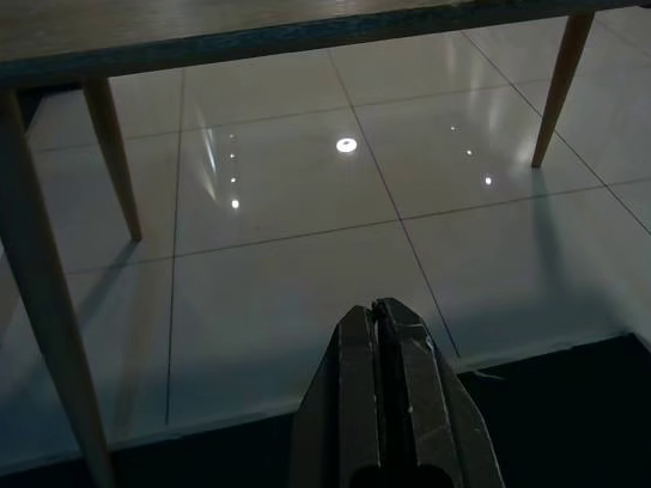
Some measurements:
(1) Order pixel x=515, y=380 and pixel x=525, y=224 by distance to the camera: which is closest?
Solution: pixel x=515, y=380
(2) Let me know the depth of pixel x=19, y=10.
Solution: 14.4 inches
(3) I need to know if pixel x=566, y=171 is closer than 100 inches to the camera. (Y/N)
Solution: Y
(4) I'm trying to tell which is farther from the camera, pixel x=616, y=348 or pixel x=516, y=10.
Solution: pixel x=616, y=348
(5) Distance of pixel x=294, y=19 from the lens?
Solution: 12.5 inches
